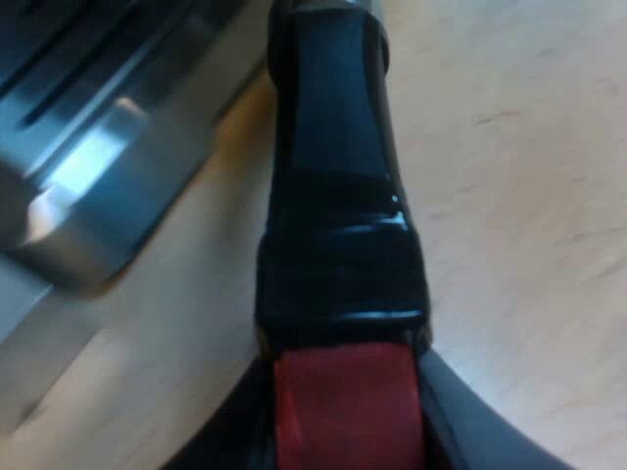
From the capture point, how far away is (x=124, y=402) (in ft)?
0.74

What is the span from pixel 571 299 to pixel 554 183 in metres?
0.05

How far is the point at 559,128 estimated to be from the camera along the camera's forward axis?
27.2 centimetres

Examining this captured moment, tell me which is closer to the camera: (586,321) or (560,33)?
(586,321)

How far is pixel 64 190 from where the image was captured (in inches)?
7.73

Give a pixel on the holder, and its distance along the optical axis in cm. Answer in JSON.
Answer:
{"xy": [338, 196], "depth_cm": 9.7}

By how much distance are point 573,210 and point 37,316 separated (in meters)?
0.21

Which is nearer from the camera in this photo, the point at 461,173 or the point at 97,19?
the point at 97,19

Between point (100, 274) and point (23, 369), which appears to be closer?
point (23, 369)

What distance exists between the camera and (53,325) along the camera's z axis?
201mm

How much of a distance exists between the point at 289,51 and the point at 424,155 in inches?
6.28

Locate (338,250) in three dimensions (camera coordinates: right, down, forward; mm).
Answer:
(3, 0, 92)

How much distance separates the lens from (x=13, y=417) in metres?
0.21

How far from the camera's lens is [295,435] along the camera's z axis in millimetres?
84

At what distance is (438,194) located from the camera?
0.850 ft

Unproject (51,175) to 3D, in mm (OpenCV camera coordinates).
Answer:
(-88, -24, 196)

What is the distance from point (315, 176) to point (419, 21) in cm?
22.4

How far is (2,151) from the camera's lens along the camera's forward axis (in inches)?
7.75
